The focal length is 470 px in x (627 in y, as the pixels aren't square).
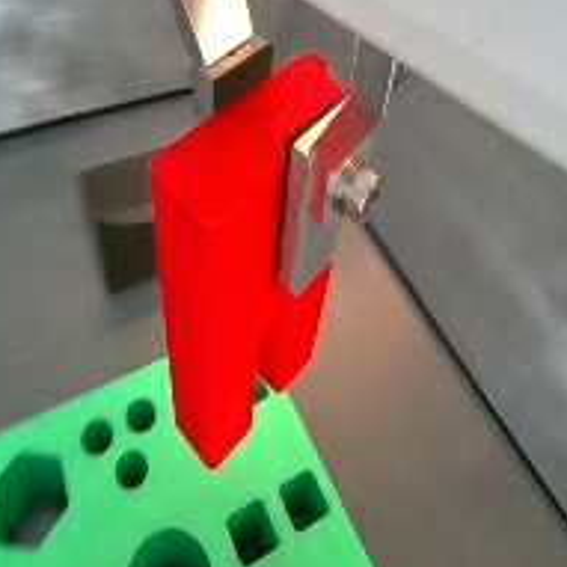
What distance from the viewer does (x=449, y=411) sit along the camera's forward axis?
1.387 ft

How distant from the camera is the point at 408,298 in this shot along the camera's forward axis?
0.489 m

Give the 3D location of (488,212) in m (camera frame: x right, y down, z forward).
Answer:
(0.196, -0.051, 0.470)

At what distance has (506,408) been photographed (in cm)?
41.8

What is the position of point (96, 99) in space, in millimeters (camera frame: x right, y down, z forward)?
(-235, -174, 573)

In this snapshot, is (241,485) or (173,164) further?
(241,485)

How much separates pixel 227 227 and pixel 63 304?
0.365 m

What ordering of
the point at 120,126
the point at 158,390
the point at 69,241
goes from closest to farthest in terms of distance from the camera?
the point at 158,390, the point at 69,241, the point at 120,126

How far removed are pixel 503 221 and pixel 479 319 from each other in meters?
0.074

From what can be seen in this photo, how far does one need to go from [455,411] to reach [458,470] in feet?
0.146

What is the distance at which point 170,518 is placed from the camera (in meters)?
0.287

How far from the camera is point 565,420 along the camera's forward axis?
0.395 m

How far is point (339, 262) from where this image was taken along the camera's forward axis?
50.2 centimetres

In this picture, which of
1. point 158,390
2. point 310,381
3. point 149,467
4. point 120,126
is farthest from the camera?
point 120,126

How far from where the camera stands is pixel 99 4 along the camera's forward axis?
574 mm

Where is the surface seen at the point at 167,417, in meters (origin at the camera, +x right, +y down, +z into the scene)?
(-0.083, 0.072, 0.323)

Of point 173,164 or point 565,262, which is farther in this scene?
point 565,262

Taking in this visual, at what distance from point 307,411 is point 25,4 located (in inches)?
19.12

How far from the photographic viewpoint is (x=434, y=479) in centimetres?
38.5

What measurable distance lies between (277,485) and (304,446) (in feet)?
0.100

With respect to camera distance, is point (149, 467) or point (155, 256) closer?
point (149, 467)

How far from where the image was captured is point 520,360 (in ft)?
1.385

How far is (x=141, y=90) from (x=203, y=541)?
463mm
